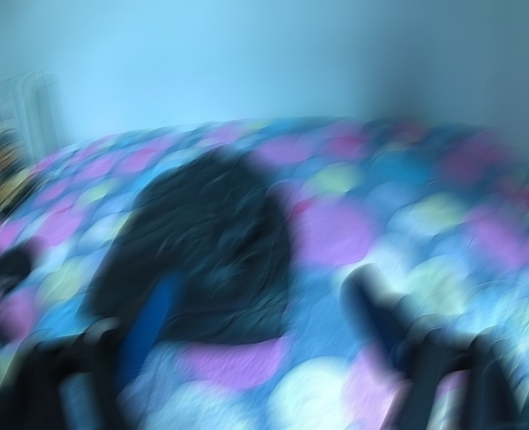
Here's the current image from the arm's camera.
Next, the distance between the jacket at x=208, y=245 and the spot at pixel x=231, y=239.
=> roughly 57 millimetres
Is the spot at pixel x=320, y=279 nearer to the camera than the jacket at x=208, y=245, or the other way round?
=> the jacket at x=208, y=245
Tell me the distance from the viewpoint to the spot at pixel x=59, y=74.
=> roughly 734 millimetres
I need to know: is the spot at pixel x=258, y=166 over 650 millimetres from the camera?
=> nope
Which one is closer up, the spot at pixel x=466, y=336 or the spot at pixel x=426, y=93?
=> the spot at pixel x=466, y=336
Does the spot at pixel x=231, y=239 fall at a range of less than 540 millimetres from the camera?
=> yep
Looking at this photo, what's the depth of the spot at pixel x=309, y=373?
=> roughly 228 millimetres
